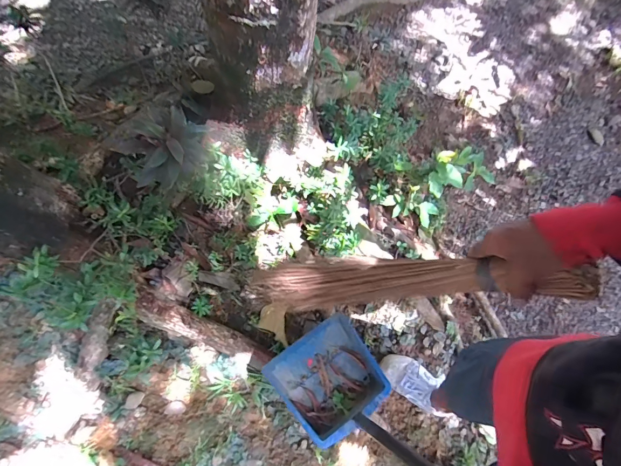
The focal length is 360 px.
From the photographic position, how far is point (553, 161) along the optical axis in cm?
200.2

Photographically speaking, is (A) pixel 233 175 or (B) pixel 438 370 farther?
(B) pixel 438 370

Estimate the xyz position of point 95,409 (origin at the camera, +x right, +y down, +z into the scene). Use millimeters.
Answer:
(-622, 511, 1040)

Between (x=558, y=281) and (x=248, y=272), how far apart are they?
93.5 centimetres

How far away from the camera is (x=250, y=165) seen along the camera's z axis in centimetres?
107.8

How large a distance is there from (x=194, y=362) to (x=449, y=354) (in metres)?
0.82

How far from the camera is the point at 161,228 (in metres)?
0.93

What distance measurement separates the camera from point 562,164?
2.00 meters

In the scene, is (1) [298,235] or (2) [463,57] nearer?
(1) [298,235]

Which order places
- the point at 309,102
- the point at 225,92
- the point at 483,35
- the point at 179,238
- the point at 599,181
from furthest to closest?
the point at 483,35, the point at 599,181, the point at 179,238, the point at 309,102, the point at 225,92

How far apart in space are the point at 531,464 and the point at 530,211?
1.69 metres

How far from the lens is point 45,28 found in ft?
5.46

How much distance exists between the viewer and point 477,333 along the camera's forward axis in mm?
1304

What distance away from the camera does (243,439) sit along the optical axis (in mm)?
1072

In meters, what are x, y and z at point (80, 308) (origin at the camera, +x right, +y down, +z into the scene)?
(-0.454, 0.149, 0.708)

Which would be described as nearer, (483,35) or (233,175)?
(233,175)

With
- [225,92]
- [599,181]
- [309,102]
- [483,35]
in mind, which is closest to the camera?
[225,92]

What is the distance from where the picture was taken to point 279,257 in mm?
1181

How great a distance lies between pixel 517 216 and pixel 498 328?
0.77 metres

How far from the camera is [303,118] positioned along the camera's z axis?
103.6cm

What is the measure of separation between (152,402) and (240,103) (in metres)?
0.90

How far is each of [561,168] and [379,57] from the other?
1178mm

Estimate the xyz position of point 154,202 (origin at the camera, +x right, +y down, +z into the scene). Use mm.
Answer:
(-421, -82, 970)
